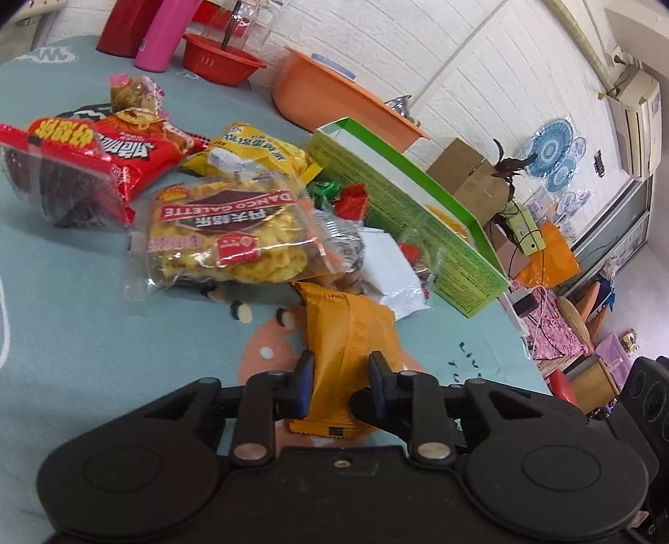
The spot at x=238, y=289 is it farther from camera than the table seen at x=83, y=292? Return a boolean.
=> True
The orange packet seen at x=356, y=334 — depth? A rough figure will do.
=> 15 centimeters
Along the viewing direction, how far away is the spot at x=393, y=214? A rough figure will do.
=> 30 centimeters
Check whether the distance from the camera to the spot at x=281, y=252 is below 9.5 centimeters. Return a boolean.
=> False
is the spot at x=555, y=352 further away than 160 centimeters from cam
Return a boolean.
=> False
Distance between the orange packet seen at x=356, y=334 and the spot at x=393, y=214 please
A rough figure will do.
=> 18 centimeters
